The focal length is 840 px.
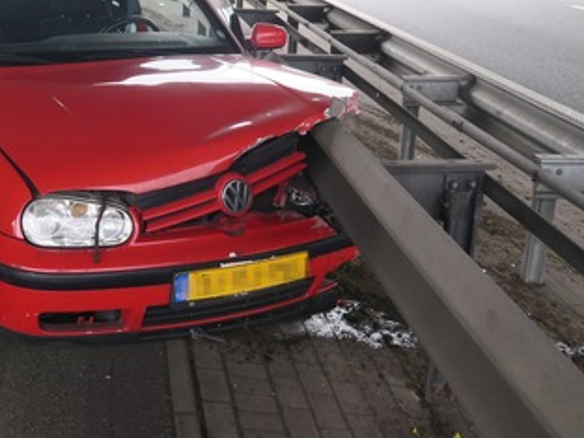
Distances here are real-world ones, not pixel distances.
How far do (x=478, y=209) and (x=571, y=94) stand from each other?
5.32 meters

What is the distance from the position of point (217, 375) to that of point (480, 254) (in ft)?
6.04

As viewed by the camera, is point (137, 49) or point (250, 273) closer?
point (250, 273)

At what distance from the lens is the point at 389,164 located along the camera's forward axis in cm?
298

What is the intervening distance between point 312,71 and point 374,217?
249 cm

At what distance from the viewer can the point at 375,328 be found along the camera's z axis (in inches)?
151

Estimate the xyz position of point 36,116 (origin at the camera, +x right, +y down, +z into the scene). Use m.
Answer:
(-0.98, -0.39, 3.13)

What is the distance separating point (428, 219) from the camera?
250cm

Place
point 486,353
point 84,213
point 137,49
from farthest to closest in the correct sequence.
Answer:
point 137,49 > point 84,213 > point 486,353

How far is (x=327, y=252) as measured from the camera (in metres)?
3.25

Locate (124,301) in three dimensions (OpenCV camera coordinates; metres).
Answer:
(-0.59, 0.29, 2.89)

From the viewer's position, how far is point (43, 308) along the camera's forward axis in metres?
2.86

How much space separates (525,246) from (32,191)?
8.81 feet

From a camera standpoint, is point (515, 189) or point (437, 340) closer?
point (437, 340)

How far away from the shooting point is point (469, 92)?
428 centimetres

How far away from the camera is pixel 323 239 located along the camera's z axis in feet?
10.6

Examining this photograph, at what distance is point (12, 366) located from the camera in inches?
132

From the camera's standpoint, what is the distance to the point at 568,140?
346 centimetres

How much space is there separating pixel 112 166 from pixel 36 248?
0.39 m

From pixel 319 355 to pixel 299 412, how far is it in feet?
1.48

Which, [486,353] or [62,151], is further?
[62,151]

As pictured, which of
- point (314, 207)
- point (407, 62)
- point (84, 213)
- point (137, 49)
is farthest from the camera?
point (407, 62)

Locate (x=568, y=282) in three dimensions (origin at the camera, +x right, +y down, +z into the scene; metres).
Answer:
(1.37, 0.31, 4.43)
